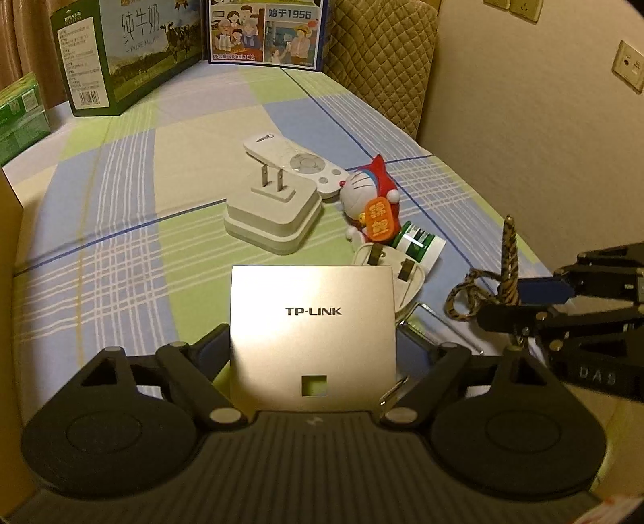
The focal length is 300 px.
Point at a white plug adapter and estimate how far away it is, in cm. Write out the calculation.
Location: (276, 208)
Endpoints: (234, 193), (312, 224)
Apparent size = sqrt((312 - 234)^2 + (224 - 193)^2) = 84 px
Physical size ≈ 6.2 cm
Distance from the camera = focal length * physical size / apparent size = 300 * 6.2 / 84 = 22.1 cm
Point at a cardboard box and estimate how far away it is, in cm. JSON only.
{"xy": [117, 50], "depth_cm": 27.4}
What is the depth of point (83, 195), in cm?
23.6
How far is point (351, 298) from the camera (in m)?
0.147
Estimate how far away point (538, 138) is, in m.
0.537
